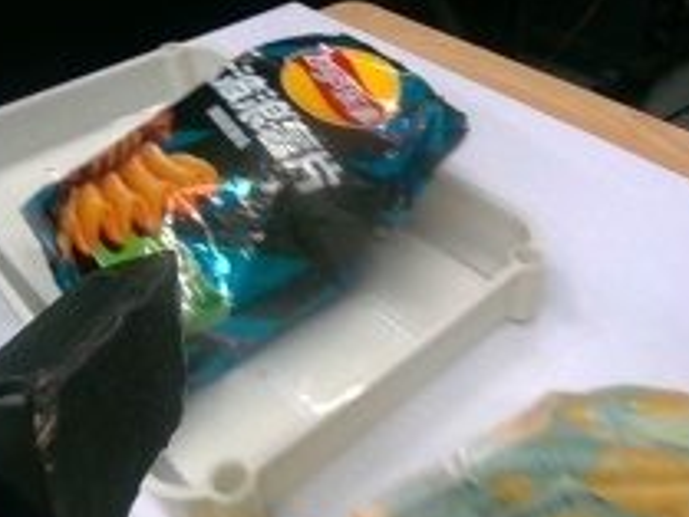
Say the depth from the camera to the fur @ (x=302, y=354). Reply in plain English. I can't spot any fur.
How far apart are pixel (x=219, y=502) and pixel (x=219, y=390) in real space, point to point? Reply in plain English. The distance is about 8.6 centimetres.
